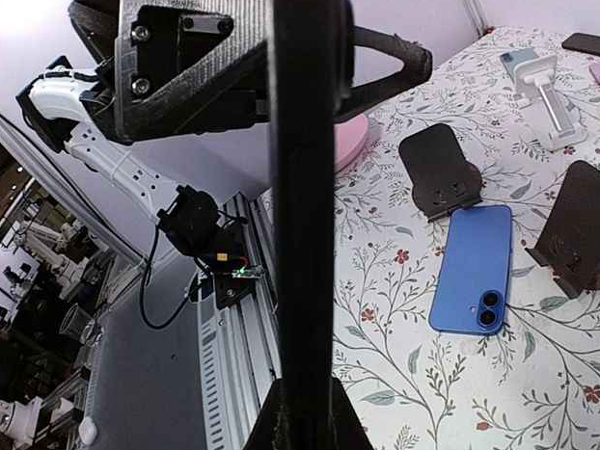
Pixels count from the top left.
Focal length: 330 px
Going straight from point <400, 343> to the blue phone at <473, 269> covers 10.0 centimetres.
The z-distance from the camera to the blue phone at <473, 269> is 28.4 centimetres.
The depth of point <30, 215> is 71.4 centimetres.
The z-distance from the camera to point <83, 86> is 27.9 centimetres.
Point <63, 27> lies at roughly 45.2 centimetres from the camera.
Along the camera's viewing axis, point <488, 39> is 57.1 centimetres out.
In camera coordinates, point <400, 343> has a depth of 28.8 centimetres.
